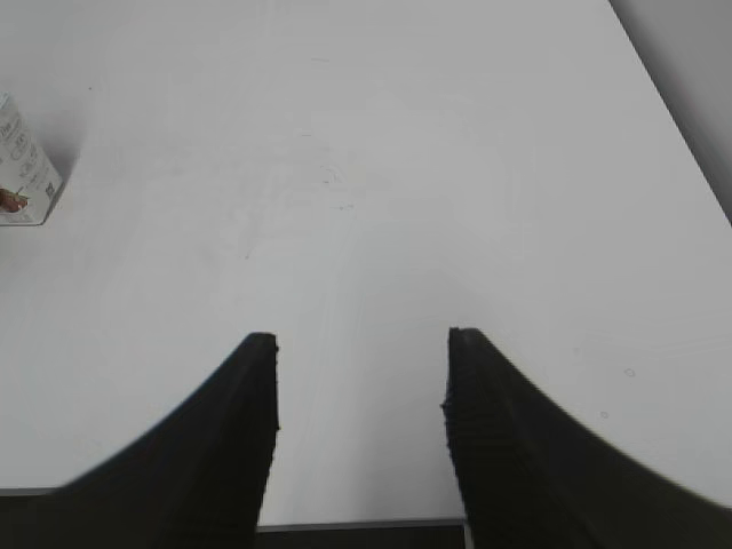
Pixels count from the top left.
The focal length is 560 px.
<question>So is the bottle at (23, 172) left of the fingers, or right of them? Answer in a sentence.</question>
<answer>The lateral correction needed for the bottle at (23, 172) is to the left.</answer>
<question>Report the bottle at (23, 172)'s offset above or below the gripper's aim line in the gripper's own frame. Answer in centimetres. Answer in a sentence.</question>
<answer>In the gripper's own frame, the vertical correction needed to align with the bottle at (23, 172) is 4.6 cm down.</answer>
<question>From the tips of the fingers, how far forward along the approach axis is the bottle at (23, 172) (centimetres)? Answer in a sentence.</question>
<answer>Along the gripper's pointing direction, the bottle at (23, 172) lies ahead of the fingertips by 31.7 cm.</answer>
